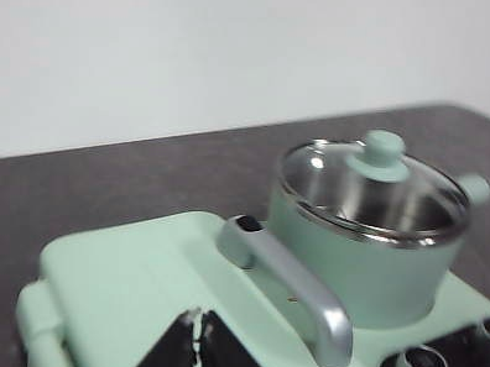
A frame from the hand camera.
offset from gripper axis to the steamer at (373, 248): Right: 4.9 in, down: 4.1 in
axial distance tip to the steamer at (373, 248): 10.2 in
